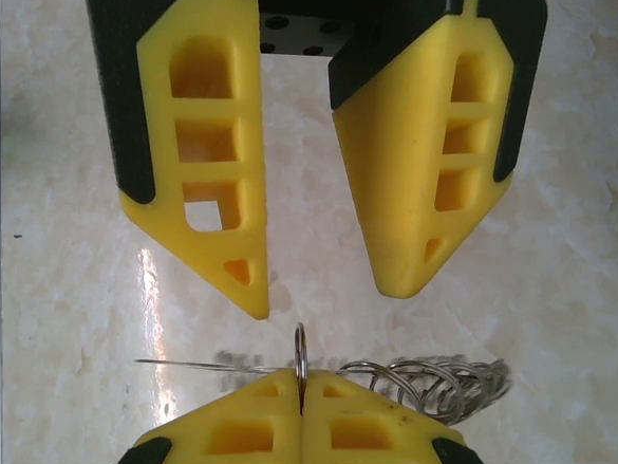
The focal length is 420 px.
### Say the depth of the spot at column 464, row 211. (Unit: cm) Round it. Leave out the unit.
10

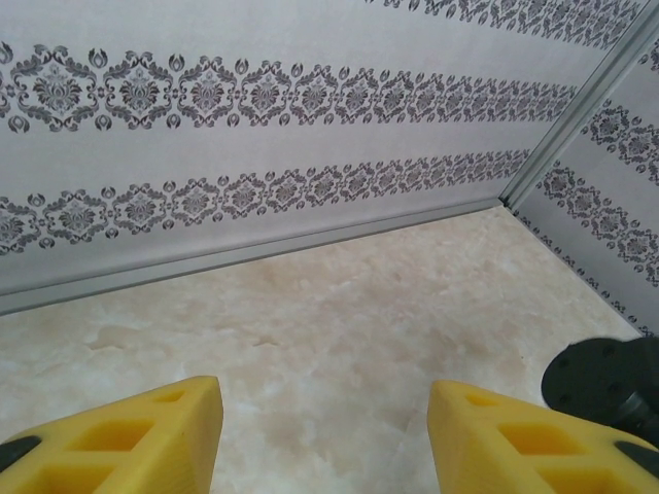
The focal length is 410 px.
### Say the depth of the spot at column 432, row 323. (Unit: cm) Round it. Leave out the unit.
54

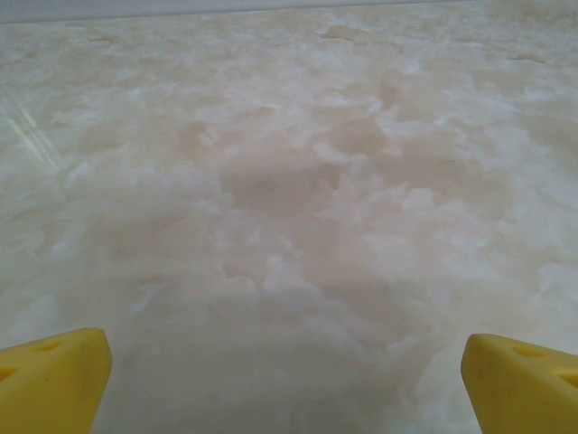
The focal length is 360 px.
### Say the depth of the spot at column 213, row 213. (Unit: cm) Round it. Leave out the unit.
20

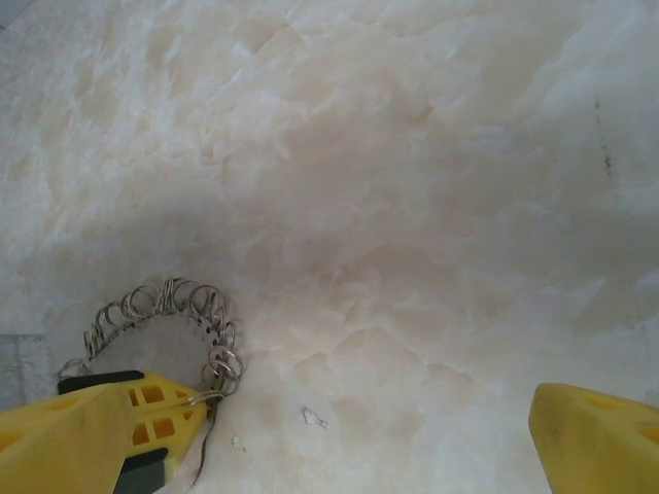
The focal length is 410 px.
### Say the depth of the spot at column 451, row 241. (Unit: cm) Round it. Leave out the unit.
17

